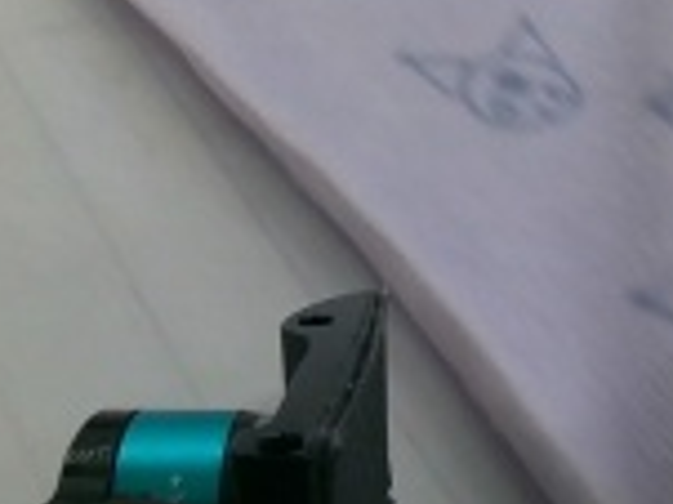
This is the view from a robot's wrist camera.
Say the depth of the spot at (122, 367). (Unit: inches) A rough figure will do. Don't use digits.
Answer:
five inches
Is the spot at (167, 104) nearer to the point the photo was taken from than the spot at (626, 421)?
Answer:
nope
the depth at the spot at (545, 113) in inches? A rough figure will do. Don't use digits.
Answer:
six inches
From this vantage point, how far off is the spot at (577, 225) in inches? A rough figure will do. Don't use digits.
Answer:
six inches
